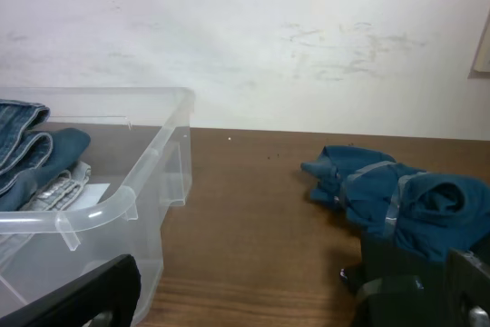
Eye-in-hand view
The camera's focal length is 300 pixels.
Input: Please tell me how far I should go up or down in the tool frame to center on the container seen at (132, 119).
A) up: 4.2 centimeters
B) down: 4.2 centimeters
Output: B
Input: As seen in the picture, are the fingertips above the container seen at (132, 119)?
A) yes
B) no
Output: B
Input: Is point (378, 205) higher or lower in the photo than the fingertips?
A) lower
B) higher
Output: B
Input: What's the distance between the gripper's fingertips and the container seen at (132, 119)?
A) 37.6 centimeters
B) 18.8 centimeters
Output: A
